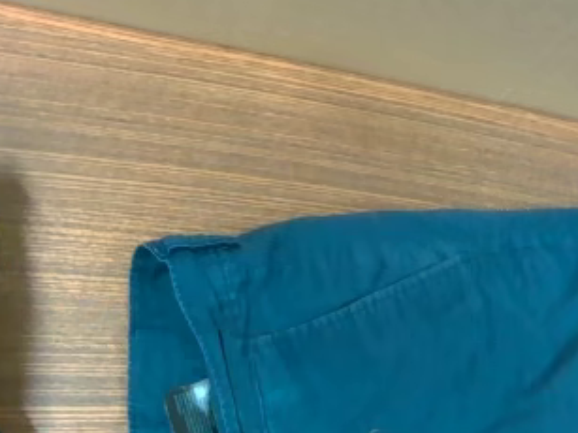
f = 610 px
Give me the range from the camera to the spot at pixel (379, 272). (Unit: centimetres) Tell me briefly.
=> Looks like 35.2 centimeters.
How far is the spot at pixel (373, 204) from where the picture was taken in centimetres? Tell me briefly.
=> Estimated at 38.6 centimeters.
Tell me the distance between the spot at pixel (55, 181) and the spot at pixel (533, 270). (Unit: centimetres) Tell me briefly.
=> Around 29.2 centimeters, point to point.
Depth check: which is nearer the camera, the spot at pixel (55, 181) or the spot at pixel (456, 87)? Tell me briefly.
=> The spot at pixel (55, 181), I think.
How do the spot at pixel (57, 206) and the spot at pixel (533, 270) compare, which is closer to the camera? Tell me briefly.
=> Going with the spot at pixel (57, 206).
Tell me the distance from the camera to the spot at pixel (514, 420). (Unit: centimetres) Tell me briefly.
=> That's 33.5 centimeters.
